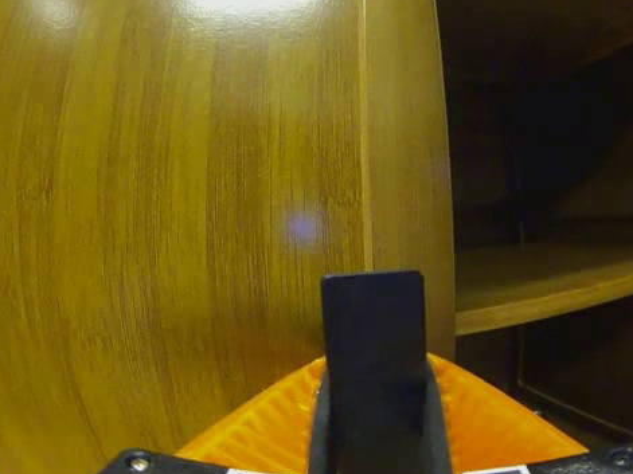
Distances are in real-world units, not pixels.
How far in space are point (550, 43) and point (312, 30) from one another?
0.899 ft

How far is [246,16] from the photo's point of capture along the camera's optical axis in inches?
5.33

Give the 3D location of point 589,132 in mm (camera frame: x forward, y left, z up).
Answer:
(372, -285, 116)

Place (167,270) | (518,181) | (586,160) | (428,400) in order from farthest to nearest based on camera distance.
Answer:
(518,181), (586,160), (167,270), (428,400)

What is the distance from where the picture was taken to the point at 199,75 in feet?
0.44

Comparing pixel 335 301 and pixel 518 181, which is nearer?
pixel 335 301

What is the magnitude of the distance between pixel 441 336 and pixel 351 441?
0.06 meters

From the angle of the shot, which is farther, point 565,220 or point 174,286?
point 565,220

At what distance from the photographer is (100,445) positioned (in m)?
0.14

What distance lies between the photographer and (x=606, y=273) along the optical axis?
0.733 ft

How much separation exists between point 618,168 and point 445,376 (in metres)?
0.35

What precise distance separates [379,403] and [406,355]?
19 mm

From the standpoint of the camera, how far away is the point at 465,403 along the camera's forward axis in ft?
0.36

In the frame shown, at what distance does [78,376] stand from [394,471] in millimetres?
115

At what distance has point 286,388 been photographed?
0.410 ft

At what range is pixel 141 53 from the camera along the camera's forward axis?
13.1 centimetres

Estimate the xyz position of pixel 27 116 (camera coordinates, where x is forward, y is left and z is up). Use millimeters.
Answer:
(125, 107, 43)

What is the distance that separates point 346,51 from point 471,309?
0.14m

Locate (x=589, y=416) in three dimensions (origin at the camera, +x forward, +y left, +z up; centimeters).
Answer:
(40.7, -31.3, -27.0)

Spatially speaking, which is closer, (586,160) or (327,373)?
(327,373)

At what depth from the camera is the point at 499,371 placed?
1.910 feet

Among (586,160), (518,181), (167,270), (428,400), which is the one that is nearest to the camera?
(428,400)

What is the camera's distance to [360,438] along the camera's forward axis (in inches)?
4.74
